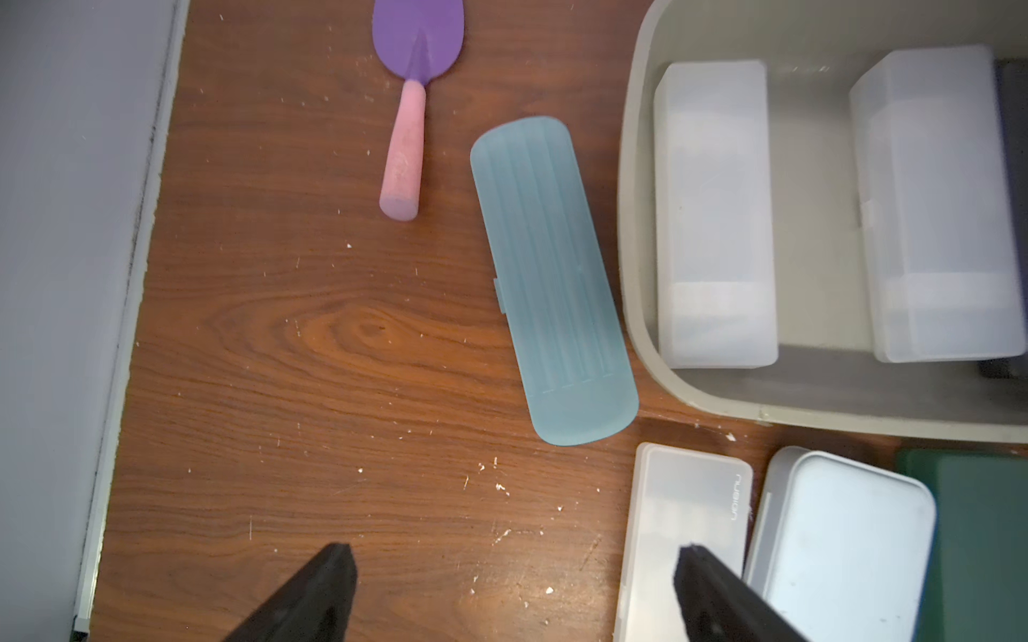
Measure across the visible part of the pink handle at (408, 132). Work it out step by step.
Real span ~ 10.9 cm
Edges: (396, 219), (416, 80)
Apparent span = sqrt((416 - 396)**2 + (219 - 80)**2) = 140 px
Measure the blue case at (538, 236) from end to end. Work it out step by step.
Real span ~ 22.4 cm
Edges: (509, 123), (592, 440)
Apparent span = sqrt((592 - 509)**2 + (440 - 123)**2) = 328 px
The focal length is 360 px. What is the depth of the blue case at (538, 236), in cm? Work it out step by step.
Depth = focal length * real span / apparent span = 360 * 22.4 / 328 = 24.6 cm
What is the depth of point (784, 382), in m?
0.255
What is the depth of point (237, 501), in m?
0.271
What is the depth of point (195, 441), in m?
0.276
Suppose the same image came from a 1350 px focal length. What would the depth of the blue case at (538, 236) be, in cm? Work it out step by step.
Depth = focal length * real span / apparent span = 1350 * 22.4 / 328 = 92.2 cm
